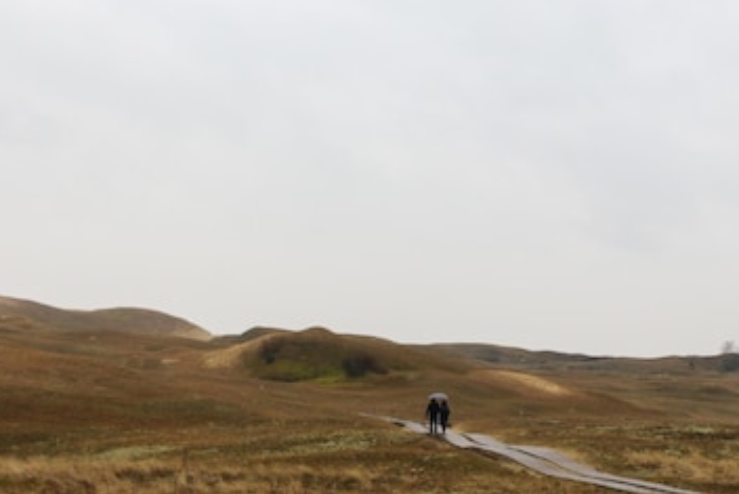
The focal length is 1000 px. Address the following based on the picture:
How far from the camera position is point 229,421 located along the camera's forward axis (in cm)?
6750

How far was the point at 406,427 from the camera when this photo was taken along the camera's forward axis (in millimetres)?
66247

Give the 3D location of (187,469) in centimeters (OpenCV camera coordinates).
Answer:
(-795, 983, 4420)

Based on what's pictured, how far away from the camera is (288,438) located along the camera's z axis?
186 feet

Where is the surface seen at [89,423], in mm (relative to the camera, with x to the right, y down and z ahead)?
(-17373, 11064, 63336)

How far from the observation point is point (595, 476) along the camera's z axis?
151 feet

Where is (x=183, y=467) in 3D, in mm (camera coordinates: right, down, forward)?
(-8236, 9857, 44757)

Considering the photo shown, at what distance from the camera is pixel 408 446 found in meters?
52.1

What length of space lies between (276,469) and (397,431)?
16.4 m

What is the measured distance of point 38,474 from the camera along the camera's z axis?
4224 centimetres

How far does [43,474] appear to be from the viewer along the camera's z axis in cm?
4226

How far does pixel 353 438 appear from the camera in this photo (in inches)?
2191

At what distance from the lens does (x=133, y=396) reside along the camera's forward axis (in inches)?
3054

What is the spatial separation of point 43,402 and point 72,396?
4.44 meters

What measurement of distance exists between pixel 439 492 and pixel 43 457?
69.4 feet

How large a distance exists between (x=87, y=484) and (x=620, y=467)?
26354 mm
